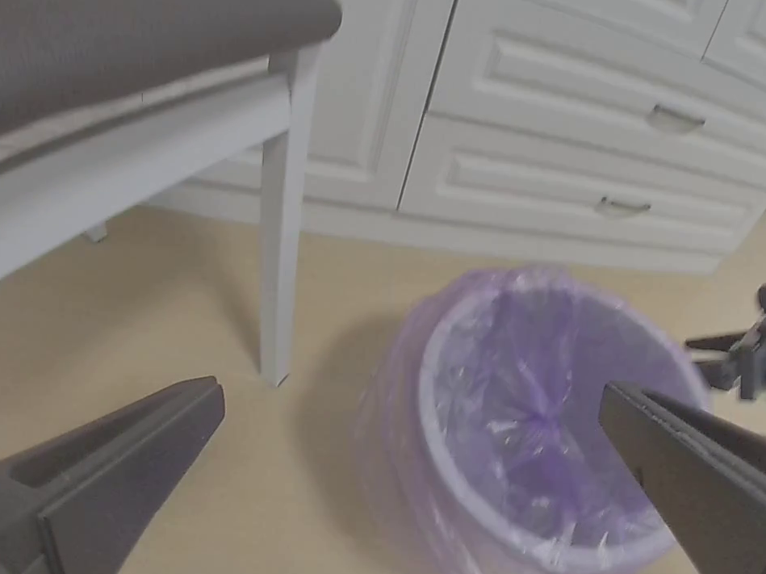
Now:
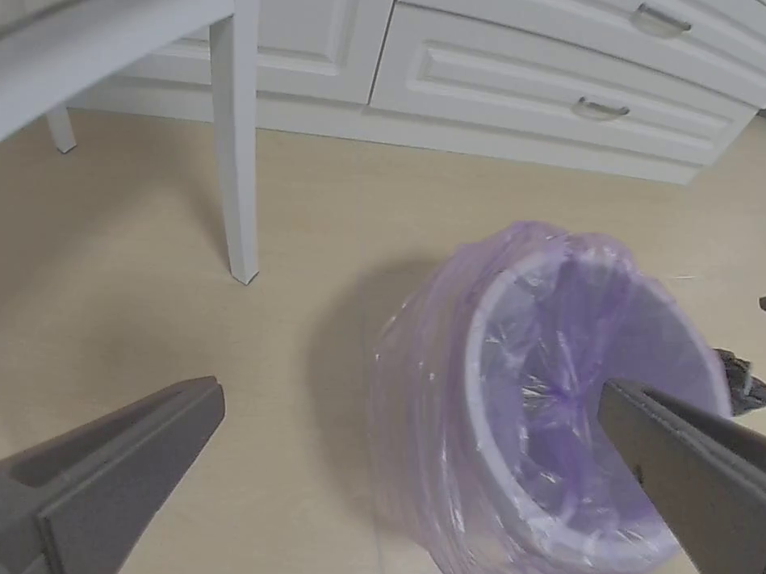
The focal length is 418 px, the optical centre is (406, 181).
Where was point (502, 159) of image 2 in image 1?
[527, 260]
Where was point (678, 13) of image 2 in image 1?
[691, 110]
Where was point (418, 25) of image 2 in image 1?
[447, 133]
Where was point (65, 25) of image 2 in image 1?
[144, 134]
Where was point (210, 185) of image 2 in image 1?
[241, 284]
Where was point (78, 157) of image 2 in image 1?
[108, 247]
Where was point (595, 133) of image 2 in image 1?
[617, 231]
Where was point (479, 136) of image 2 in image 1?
[505, 238]
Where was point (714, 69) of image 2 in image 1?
[729, 159]
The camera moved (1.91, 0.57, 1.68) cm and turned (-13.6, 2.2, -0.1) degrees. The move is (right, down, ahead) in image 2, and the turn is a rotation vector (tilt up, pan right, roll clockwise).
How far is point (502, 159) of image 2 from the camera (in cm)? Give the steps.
In image 1: (527, 260)
Lens distortion: small
Corrected for the turn = (527, 260) rotated by (13.6, -2.2, 0.1) degrees = (508, 160)
Parallax in x = 508 - 502 = 6 px, too small to triangulate
Depth: about 77.7 cm
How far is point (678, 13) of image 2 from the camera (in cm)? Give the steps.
In image 1: (691, 110)
Lens distortion: too large to triangulate
Depth: about 54.8 cm
